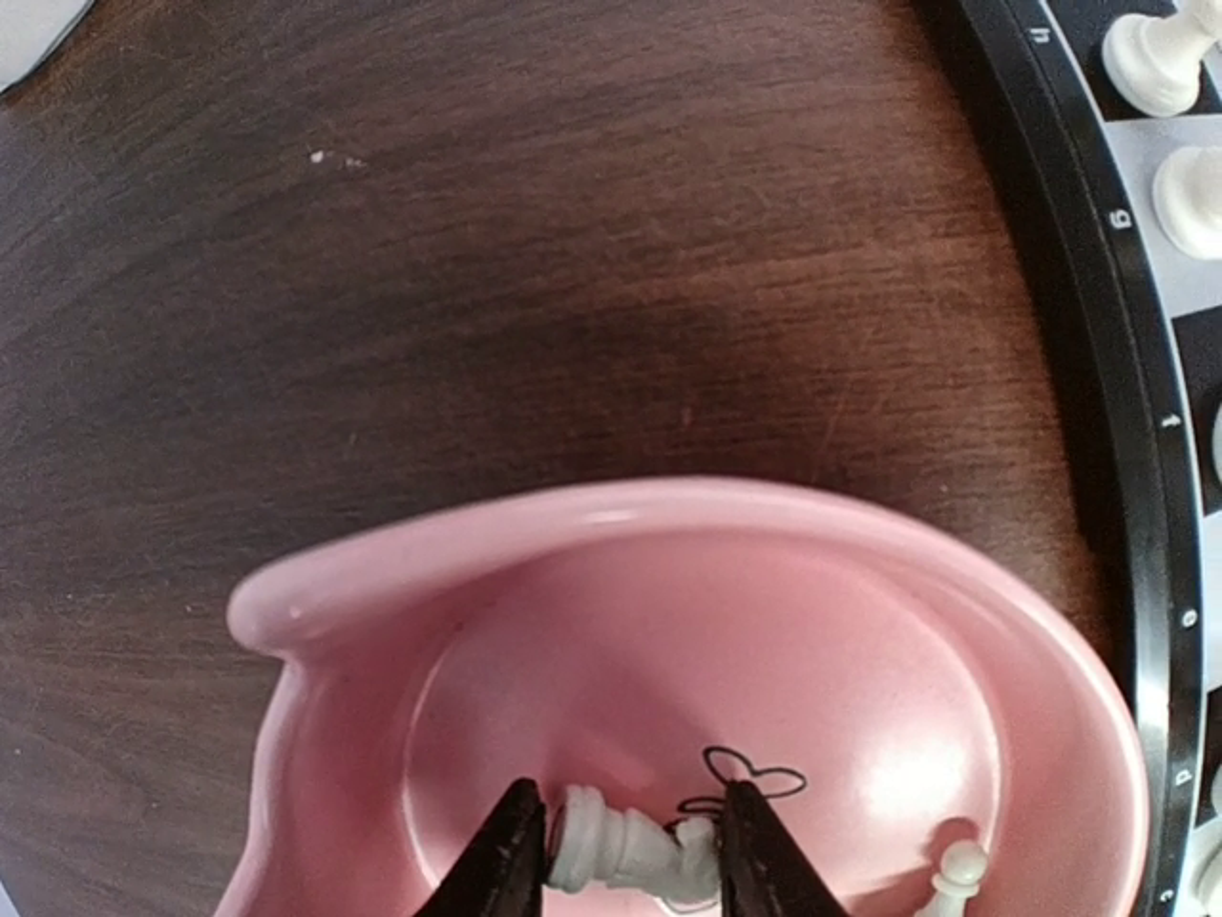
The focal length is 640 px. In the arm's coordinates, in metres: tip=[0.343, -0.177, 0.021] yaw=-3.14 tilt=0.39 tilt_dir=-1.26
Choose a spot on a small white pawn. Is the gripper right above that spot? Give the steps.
Small white pawn: at (965, 860)
Going straight down, the gripper lands at: (638, 799)
Gap right in the picture: about 0.056 m
Gap up in the picture: about -0.010 m
Picture right, in the arm's axes = (cos(yaw), sin(yaw)) = (cos(-3.14), sin(-3.14)) = (-1.000, -0.002)
Picture up, in the arm's axes = (-sin(yaw), cos(yaw)) = (0.002, -1.000)
Move = gap right * picture right + gap up * picture up = 0.056 * (-1.000, -0.002) + (-0.010) * (0.002, -1.000) = (-0.056, 0.010) m
New position = tip + move = (0.343, -0.177) + (-0.056, 0.010) = (0.287, -0.167) m
Distance to move = sqrt((-0.056)^2 + 0.010^2) = 0.057 m
Lined up (within 0.02 m)? 0.057 >= 0.02, so no
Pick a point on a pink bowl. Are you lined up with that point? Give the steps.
Pink bowl: at (583, 635)
Going straight down, the gripper lands at: (638, 799)
Gap right in the picture: about -0.008 m
Gap up in the picture: about 0.029 m
Picture right, in the arm's axes = (cos(yaw), sin(yaw)) = (cos(-3.14), sin(-3.14)) = (-1.000, -0.002)
Picture up, in the arm's axes = (-sin(yaw), cos(yaw)) = (0.002, -1.000)
Move = gap right * picture right + gap up * picture up = -0.008 * (-1.000, -0.002) + 0.029 * (0.002, -1.000) = (0.008, -0.029) m
New position = tip + move = (0.343, -0.177) + (0.008, -0.029) = (0.351, -0.206) m
Distance to move = sqrt(0.008^2 + (-0.029)^2) = 0.030 m
Lined up (within 0.02 m)? 0.030 >= 0.02, so no
